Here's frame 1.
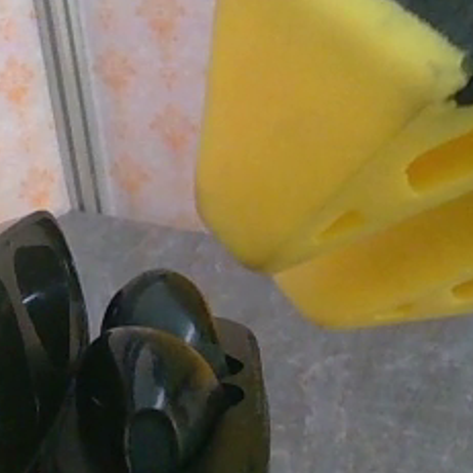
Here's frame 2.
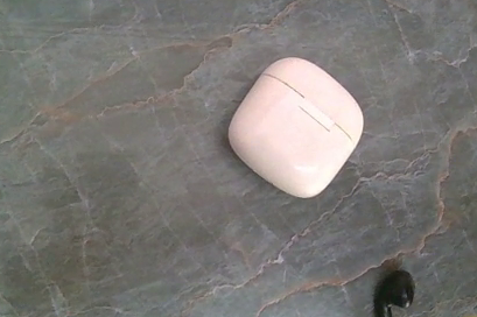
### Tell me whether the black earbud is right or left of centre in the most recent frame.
right

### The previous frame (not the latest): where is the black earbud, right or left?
left

